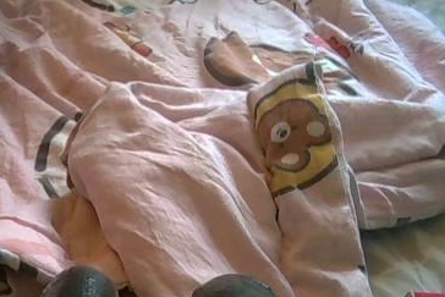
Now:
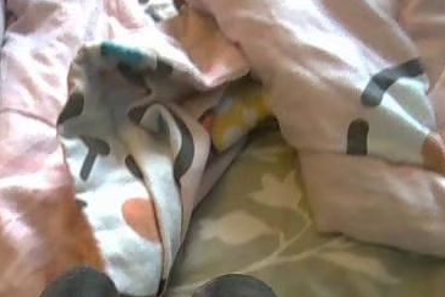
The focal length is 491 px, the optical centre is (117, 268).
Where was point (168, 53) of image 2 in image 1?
[36, 252]
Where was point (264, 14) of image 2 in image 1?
[147, 232]
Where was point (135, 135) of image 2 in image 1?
out of view
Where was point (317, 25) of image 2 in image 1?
[200, 255]
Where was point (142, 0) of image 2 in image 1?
[38, 167]
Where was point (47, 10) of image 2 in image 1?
out of view
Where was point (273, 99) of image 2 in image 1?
out of view
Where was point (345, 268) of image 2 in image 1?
out of view
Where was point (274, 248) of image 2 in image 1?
out of view
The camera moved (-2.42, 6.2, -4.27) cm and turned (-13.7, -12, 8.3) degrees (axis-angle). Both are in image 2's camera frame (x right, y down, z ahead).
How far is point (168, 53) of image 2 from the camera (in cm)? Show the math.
In image 1: (36, 252)
Lens distortion: small
Corrected for the turn = (36, 252) rotated by (13.7, 12, -8.3) degrees = (129, 137)
Disparity in y = 137 - 53 = 84 px
Pixels from centre = 137 - 268 = -131 px
Depth = (focal length * move down - pixels from centre * move ahead) / disparity = (491 * 6.2 - (-131) * (-4.27)) / 84 = (3044.2 - 559.37) / 84 = 2484.83 / 84 = 29.6 cm
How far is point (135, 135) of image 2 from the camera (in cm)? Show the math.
In image 1: out of view, so can't triangulate
Depth: about 29.4 cm
